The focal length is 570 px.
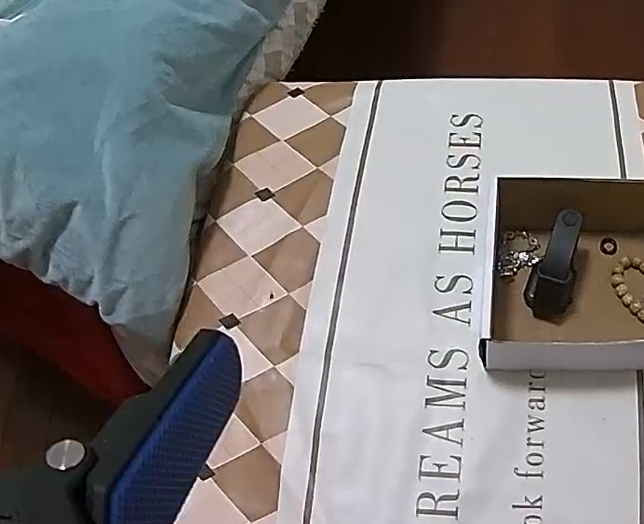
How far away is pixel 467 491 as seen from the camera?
0.35m

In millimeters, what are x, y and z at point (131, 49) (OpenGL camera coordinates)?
(-162, 162, -426)

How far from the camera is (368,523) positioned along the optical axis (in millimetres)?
363

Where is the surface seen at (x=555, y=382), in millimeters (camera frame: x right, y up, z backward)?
(158, -88, -371)

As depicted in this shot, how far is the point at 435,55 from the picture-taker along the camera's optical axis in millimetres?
1145

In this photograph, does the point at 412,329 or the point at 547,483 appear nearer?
the point at 547,483

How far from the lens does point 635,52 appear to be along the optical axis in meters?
1.03

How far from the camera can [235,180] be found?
52.0cm

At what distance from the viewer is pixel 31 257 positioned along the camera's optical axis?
1.384 ft

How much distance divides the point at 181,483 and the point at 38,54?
43.2 cm

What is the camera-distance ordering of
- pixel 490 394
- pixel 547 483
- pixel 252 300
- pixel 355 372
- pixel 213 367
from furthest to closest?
pixel 252 300 > pixel 355 372 > pixel 490 394 > pixel 547 483 > pixel 213 367

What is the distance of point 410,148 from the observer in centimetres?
49.0

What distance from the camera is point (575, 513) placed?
0.33 meters

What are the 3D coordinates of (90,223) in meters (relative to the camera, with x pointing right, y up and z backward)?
(-0.178, 0.022, -0.411)

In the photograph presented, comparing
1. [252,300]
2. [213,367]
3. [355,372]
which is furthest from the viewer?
[252,300]

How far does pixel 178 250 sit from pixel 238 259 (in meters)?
0.05

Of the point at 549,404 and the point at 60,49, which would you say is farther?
the point at 60,49

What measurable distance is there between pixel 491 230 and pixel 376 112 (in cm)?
20.9

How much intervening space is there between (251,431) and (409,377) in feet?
0.40

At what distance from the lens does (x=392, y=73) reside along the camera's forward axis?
114.6cm

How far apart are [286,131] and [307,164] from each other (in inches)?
1.84

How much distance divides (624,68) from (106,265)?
3.495 feet

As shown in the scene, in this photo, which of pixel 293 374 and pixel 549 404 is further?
pixel 293 374
